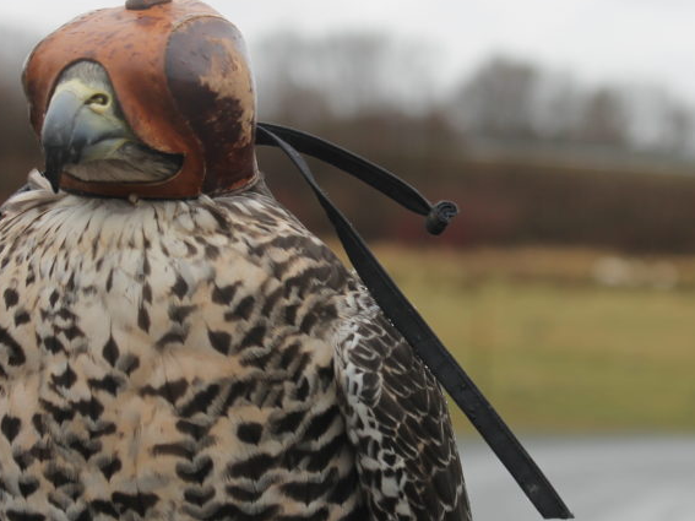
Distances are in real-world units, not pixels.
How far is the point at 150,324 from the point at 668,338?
65.8ft

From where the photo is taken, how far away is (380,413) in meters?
1.79

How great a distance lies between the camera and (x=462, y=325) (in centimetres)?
1988

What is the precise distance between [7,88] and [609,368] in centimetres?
990

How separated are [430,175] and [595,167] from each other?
442 centimetres

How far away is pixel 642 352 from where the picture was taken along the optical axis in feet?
65.7

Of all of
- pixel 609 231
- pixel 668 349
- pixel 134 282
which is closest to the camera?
pixel 134 282

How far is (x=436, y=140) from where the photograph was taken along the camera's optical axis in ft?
78.5

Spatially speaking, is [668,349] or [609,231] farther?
[609,231]

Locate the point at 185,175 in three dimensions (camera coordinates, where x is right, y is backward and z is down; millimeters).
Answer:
(-223, -1754, -117)

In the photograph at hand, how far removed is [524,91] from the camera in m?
28.2

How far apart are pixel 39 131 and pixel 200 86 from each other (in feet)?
0.85

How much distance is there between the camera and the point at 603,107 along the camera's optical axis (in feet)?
99.1

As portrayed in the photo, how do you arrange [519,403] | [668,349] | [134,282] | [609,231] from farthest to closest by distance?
[609,231] → [668,349] → [519,403] → [134,282]

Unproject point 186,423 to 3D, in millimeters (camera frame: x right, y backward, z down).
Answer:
(-217, -1732, 221)

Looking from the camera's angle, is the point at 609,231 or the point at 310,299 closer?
the point at 310,299

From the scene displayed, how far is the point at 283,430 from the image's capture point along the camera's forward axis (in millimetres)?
1781

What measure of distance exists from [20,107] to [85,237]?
1649 centimetres

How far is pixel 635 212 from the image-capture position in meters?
24.4

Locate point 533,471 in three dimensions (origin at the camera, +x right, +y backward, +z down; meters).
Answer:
(0.28, -1.91, 0.32)

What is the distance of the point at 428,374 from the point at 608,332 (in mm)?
19365

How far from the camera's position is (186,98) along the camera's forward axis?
1698 millimetres

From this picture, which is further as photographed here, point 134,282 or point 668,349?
point 668,349
